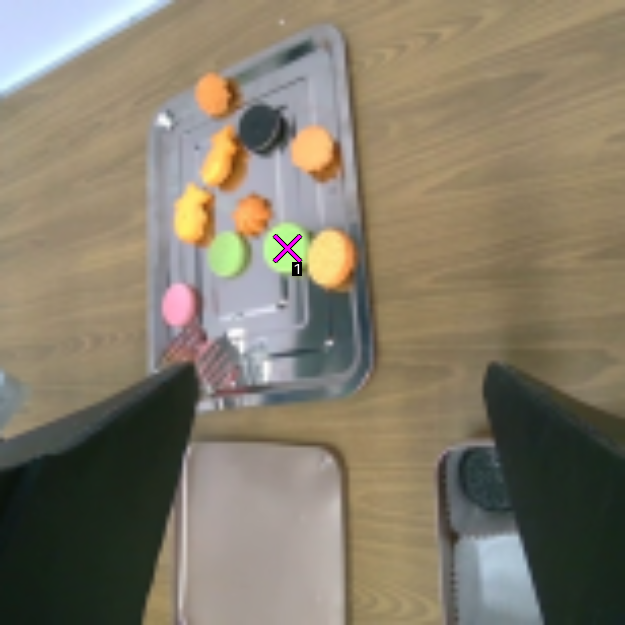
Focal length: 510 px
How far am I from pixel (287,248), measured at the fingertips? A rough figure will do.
about 13 inches
